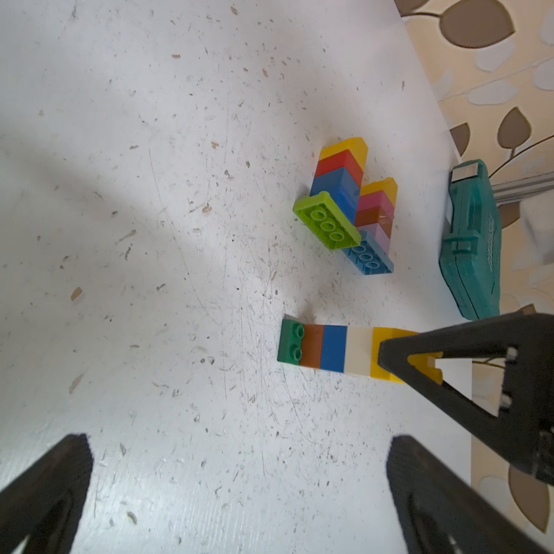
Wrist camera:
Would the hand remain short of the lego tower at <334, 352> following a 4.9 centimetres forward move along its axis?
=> Yep
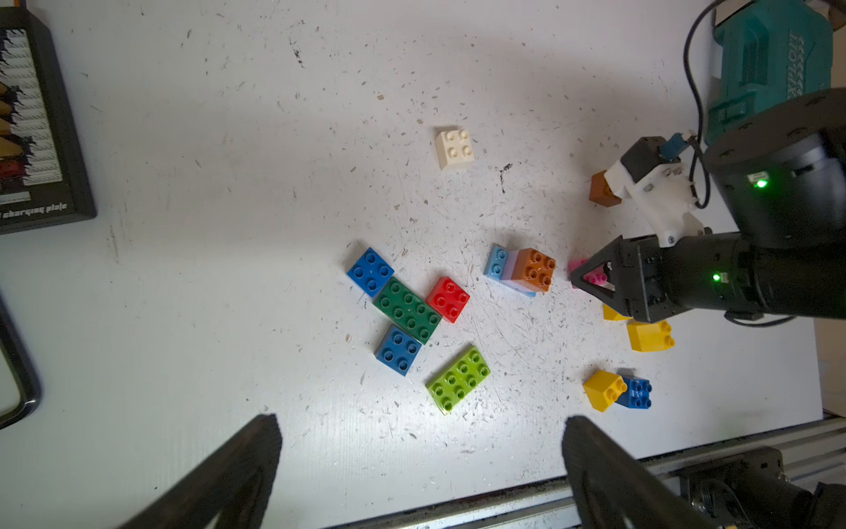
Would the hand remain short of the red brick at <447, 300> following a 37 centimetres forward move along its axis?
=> Nope
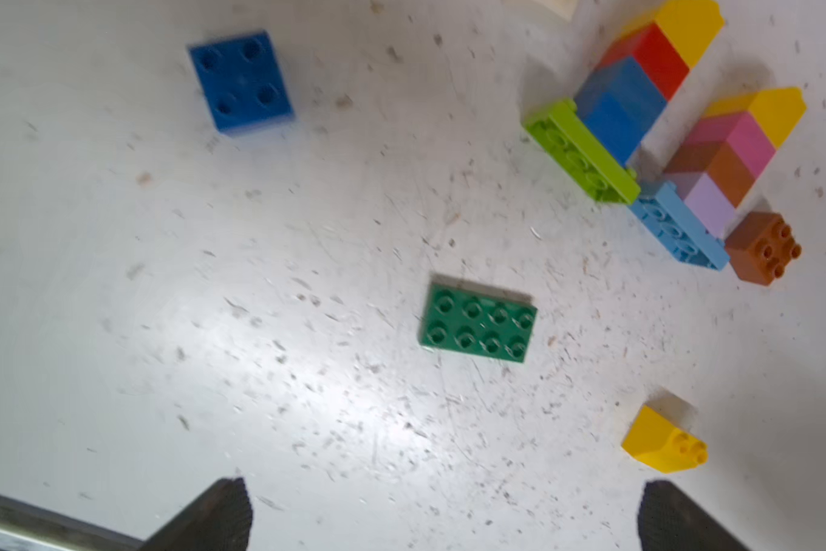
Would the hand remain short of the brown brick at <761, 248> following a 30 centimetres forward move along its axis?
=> Nope
